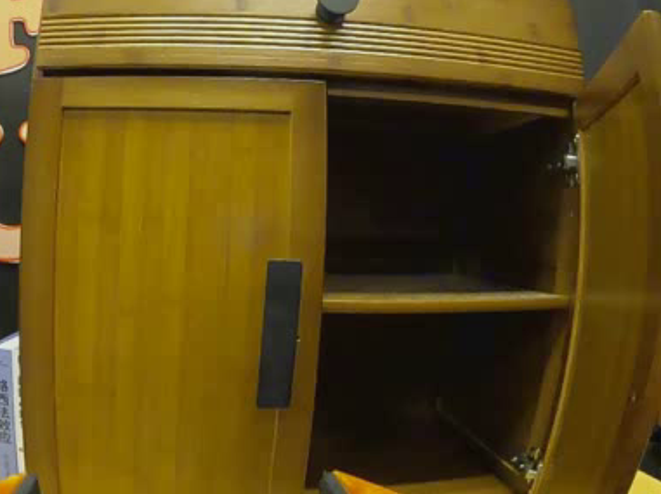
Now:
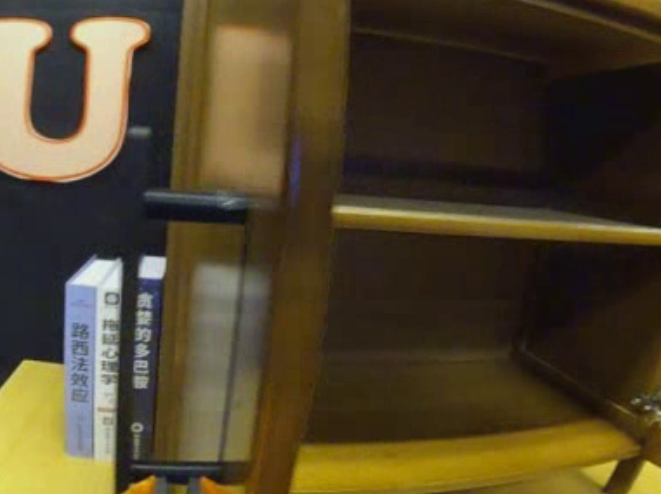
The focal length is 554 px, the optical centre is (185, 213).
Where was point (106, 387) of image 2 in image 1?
[20, 430]
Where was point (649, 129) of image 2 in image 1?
[522, 189]
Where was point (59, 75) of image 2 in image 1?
[10, 169]
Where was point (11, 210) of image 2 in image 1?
out of view
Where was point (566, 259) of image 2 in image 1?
[469, 319]
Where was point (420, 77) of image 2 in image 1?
hidden
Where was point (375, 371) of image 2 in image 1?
hidden
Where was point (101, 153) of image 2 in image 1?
hidden
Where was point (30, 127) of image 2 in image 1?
out of view
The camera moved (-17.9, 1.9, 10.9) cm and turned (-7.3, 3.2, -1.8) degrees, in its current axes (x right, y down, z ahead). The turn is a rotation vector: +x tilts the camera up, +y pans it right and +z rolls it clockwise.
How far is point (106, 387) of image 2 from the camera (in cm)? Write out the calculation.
In image 1: (20, 430)
Lens distortion: too large to triangulate
Depth by eye ≈ 60.6 cm
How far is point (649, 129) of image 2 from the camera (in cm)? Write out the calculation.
In image 1: (522, 189)
Lens distortion: too large to triangulate
Depth by eye ≈ 48.6 cm
